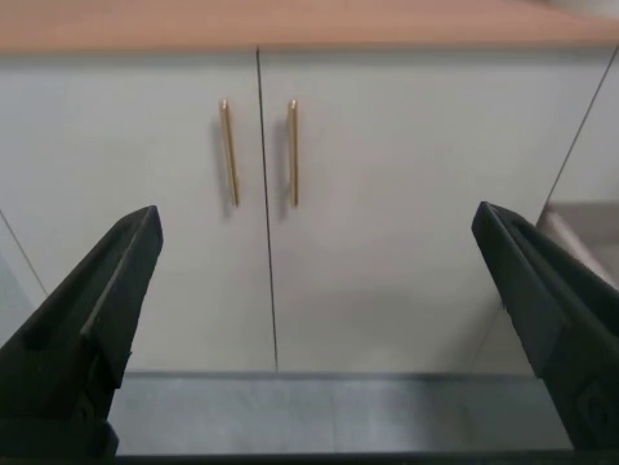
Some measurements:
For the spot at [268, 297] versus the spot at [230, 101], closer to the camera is the spot at [230, 101].
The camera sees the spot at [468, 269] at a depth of 28 inches.
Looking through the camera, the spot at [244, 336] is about 32 inches away.
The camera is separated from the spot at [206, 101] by 20 inches.
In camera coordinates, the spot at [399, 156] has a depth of 22 inches.
